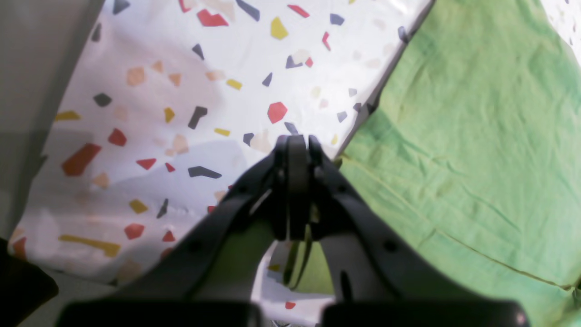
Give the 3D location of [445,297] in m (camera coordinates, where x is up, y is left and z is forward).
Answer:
(-0.027, -0.031, 0.051)

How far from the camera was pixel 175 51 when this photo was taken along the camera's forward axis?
14.3cm

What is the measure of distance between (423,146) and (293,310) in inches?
6.38

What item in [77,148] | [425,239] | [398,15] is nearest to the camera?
[77,148]

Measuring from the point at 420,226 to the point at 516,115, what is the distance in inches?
5.25

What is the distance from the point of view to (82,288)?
145mm

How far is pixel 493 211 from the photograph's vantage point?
23.5 centimetres

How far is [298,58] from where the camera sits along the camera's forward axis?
16.3 cm

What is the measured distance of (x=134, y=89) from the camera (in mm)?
138

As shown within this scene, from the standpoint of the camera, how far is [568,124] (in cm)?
23.7

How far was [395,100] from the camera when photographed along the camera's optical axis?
0.19 metres

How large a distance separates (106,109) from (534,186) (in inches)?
14.29

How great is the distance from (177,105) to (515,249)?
0.34m

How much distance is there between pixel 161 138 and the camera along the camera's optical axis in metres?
0.15

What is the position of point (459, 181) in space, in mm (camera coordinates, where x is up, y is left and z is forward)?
(-14, -145, 217)

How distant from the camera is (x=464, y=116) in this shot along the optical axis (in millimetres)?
206

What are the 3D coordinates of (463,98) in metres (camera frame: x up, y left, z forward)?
(0.056, -0.139, 0.202)

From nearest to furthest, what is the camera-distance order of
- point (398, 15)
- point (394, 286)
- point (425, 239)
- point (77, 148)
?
point (394, 286), point (77, 148), point (398, 15), point (425, 239)

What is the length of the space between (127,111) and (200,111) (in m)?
0.04

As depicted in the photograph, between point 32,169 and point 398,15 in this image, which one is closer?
point 32,169

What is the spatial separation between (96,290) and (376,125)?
0.700 feet

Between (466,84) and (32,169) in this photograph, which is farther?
(466,84)

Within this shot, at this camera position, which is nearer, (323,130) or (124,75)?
(124,75)
